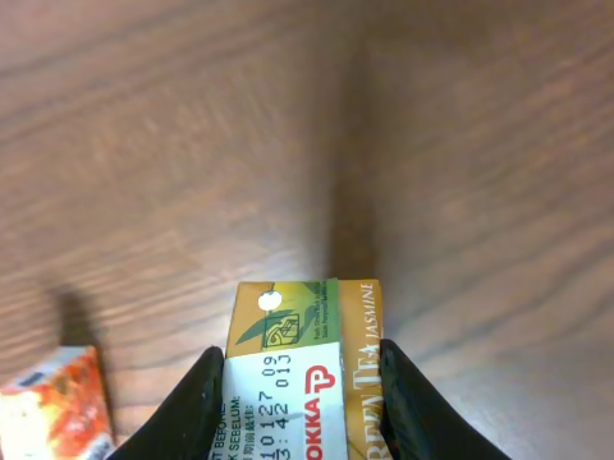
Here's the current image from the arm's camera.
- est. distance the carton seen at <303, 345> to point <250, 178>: 0.14 m
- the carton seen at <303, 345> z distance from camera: 0.09 m
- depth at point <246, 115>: 0.21 m
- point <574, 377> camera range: 0.21 m
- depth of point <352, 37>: 0.19 m
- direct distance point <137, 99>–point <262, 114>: 0.07 m
